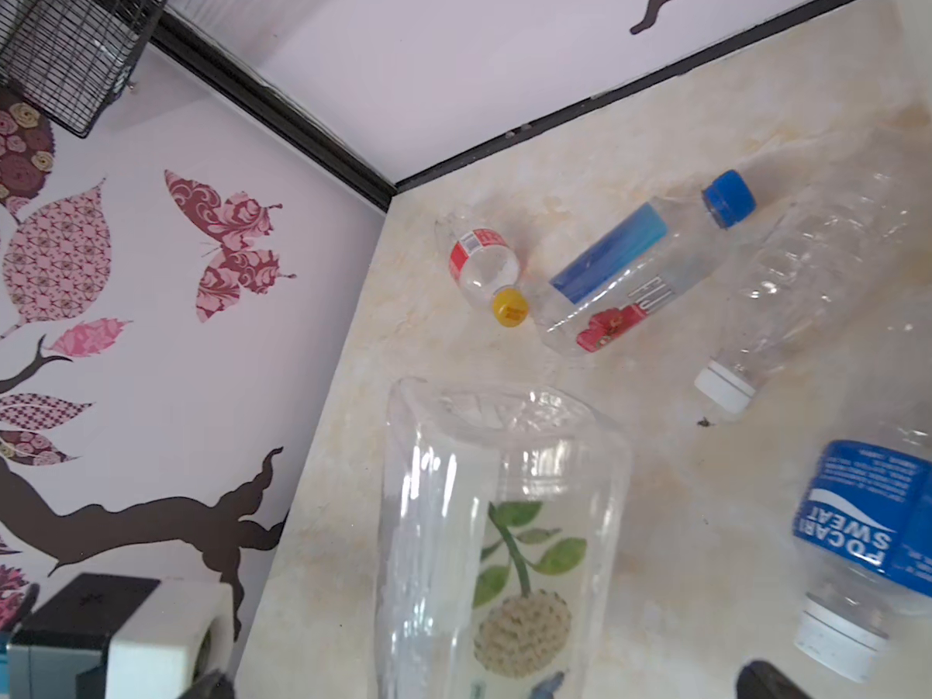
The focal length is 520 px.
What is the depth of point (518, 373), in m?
0.481
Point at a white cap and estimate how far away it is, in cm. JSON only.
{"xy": [834, 641], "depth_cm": 22.4}
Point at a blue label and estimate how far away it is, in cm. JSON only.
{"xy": [891, 511], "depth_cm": 21.1}
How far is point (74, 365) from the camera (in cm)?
59.2
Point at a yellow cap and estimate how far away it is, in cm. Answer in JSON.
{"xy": [509, 305], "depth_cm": 45.8}
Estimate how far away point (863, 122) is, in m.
0.330
